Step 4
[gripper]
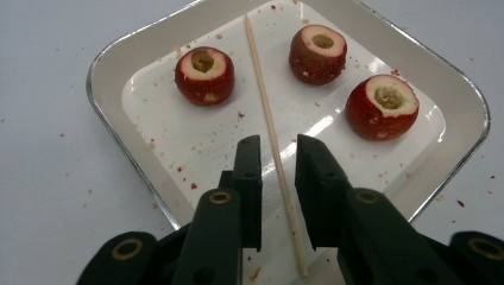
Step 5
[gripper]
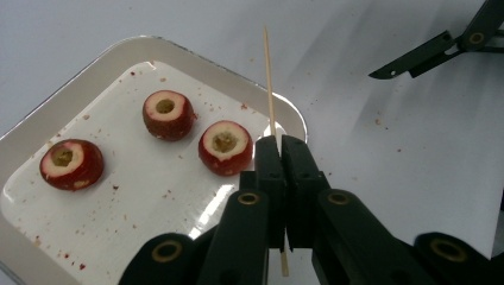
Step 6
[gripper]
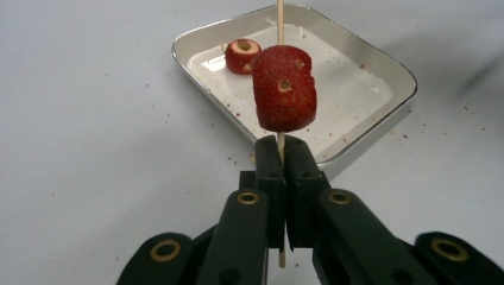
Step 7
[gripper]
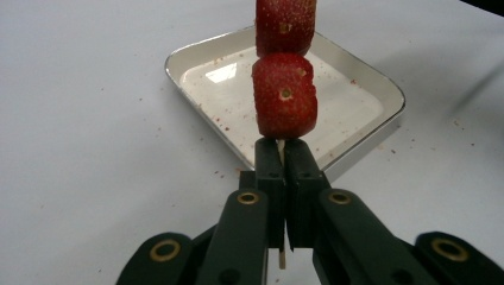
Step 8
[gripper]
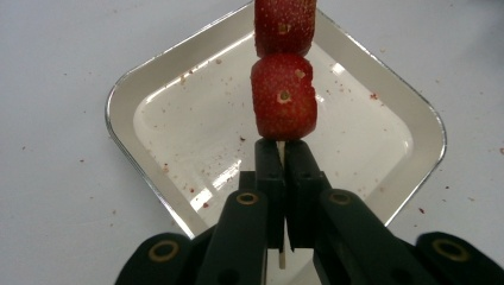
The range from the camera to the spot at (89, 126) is fifteen centimetres.
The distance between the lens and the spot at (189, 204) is thirteen centimetres.
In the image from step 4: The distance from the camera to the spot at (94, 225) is eleven centimetres.
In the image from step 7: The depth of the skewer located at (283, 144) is nine centimetres.
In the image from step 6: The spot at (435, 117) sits twenty centimetres from the camera.
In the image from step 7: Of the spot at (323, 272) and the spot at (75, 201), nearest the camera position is the spot at (323, 272).
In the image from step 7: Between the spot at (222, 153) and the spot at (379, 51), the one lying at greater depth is the spot at (379, 51).
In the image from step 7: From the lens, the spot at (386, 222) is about fifteen centimetres away.
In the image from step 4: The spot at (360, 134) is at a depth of thirteen centimetres.
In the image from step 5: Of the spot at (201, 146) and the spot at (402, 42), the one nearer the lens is the spot at (201, 146).
